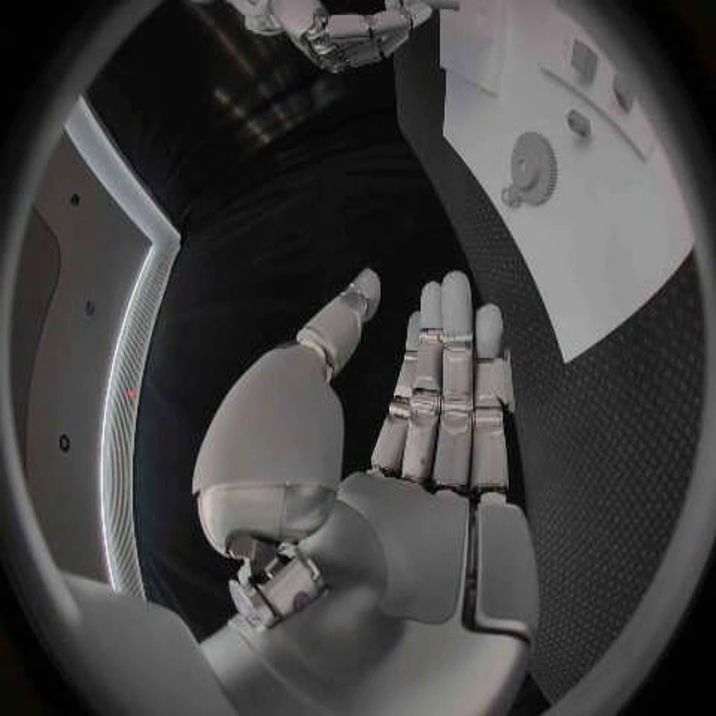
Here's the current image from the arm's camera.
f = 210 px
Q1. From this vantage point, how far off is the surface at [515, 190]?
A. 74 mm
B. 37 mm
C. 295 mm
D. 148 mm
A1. D

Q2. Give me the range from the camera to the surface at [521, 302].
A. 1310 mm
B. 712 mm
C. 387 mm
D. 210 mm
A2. D

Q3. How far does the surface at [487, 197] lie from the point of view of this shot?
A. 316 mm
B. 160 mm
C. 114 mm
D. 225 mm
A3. D

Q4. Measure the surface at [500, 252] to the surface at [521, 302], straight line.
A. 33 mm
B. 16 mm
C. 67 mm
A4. C

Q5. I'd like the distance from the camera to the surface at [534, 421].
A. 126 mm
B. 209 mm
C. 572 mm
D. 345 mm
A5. B

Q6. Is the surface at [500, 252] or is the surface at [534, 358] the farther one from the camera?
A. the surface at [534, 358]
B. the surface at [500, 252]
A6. B

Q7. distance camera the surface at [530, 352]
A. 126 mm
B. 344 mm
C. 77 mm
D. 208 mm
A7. D

